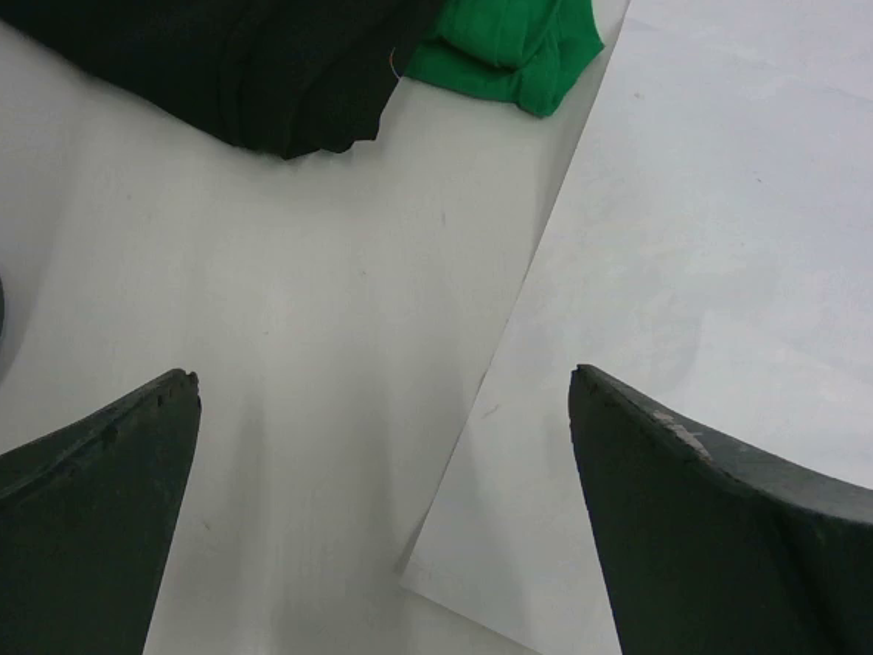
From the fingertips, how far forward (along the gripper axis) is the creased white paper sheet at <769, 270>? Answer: 7.1 centimetres more.
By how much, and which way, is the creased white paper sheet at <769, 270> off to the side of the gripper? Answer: Just about 13.8 centimetres to the right.
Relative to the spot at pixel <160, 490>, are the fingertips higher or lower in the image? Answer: The fingertips are higher in the image.
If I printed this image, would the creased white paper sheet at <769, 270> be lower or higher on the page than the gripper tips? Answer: In the image, the creased white paper sheet at <769, 270> appears higher than the gripper tips.
